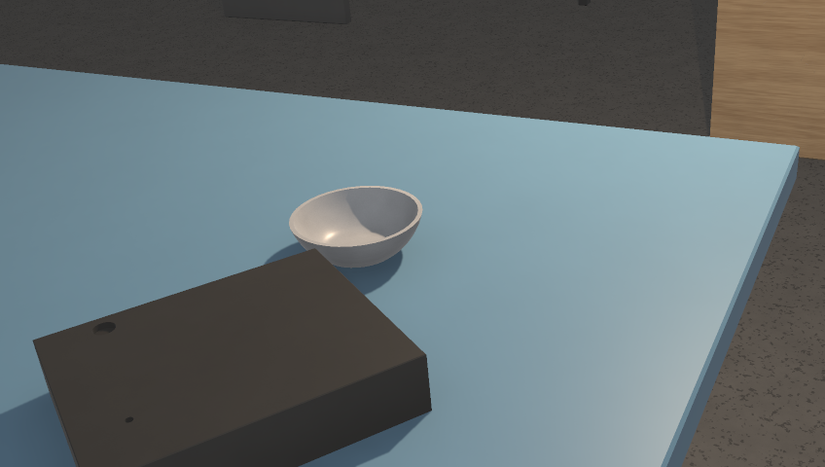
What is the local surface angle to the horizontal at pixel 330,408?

approximately 90 deg

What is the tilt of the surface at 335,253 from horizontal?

approximately 66 deg

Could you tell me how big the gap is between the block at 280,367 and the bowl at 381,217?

approximately 0.5 inches

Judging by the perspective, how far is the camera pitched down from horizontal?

approximately 28 deg

